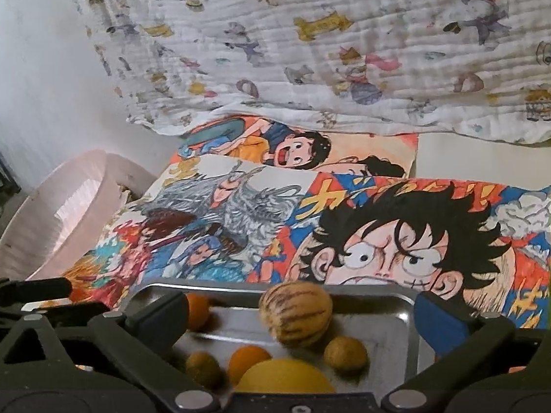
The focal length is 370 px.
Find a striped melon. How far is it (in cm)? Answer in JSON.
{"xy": [296, 312], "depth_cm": 24.7}
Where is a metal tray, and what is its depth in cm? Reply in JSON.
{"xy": [374, 314], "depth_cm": 27.4}
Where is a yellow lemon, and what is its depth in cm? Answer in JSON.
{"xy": [274, 375], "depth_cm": 20.4}
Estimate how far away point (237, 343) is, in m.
0.29
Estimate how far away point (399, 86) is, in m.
0.41
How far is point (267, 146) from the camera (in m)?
0.51
